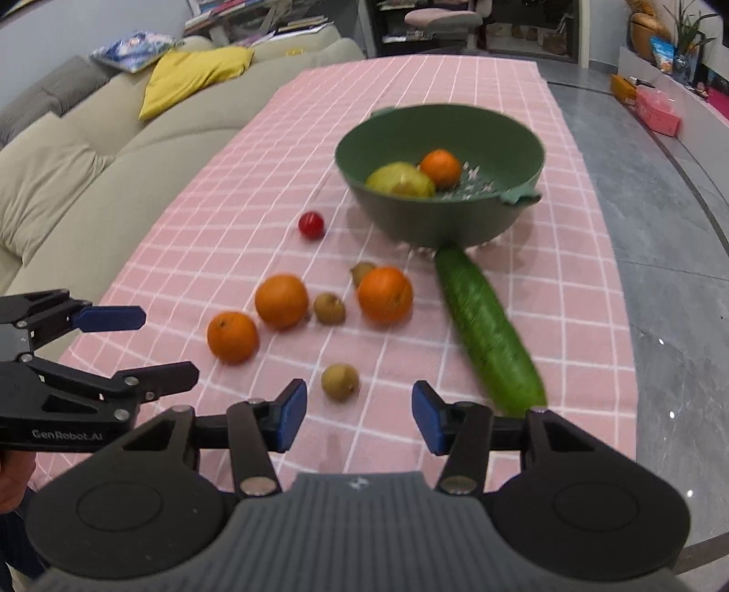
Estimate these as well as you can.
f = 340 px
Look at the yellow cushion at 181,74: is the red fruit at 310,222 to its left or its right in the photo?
right
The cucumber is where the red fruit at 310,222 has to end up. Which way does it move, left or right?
right
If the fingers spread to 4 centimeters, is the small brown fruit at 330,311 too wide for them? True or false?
false
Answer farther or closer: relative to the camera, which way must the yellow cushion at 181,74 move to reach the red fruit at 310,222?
closer
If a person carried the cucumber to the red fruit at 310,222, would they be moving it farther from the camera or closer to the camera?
farther
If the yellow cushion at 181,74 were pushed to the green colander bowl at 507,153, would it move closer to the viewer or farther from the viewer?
closer
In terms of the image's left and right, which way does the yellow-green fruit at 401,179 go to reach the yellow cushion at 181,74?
left
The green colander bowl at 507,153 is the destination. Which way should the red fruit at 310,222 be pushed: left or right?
right
